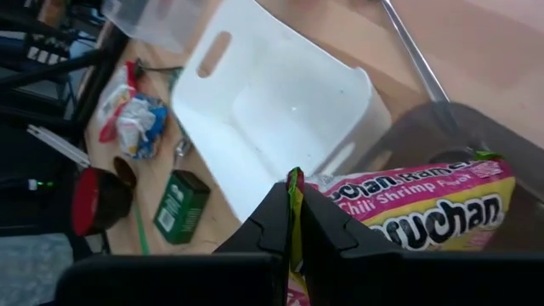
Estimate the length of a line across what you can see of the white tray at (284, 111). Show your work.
True size ~ 16.1 cm
Edges: (192, 142), (333, 58)
Size in the image = sqrt((333 - 192)**2 + (142 - 58)**2) = 164 px
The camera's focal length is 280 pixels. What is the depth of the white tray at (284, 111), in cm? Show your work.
Depth = focal length * true size / size in the image = 280 * 16.1 / 164 = 27.5 cm
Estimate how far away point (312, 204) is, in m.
0.088
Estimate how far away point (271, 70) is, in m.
0.323
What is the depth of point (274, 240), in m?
0.065
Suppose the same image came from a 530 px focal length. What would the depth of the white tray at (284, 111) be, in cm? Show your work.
Depth = focal length * true size / size in the image = 530 * 16.1 / 164 = 52.0 cm
